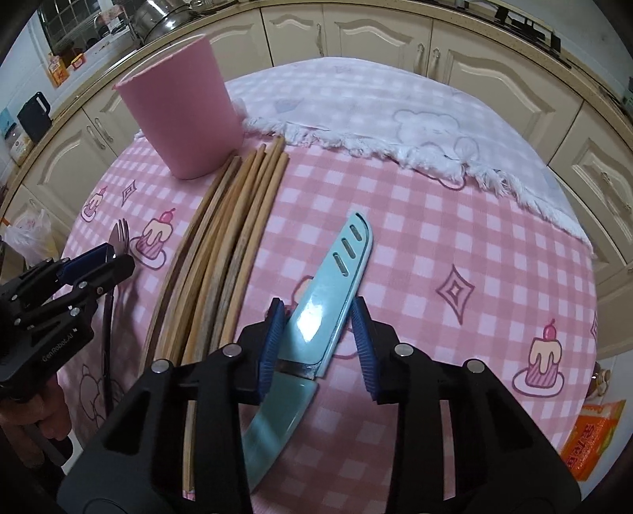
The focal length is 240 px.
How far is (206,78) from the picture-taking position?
0.134m

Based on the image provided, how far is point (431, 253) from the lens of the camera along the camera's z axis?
13.7 centimetres

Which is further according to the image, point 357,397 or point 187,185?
point 187,185

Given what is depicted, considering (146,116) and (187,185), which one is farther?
(187,185)

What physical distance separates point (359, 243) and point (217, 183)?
121mm

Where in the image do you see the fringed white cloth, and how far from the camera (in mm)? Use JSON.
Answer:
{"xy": [395, 115], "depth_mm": 199}

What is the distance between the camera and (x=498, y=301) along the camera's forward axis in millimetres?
116

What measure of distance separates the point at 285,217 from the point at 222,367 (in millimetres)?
109

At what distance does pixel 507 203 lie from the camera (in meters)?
0.147

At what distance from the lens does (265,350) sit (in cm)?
8.2

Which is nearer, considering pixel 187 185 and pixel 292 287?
pixel 292 287

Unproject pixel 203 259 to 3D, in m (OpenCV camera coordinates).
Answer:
(-0.073, 0.010, 0.144)

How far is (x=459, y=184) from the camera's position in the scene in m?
0.159

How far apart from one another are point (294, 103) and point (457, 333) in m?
0.243

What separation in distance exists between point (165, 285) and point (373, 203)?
0.501 feet

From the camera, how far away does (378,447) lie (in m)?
0.089

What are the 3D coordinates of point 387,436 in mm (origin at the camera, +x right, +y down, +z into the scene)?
(35, 98, 92)

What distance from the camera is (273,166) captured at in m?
0.180
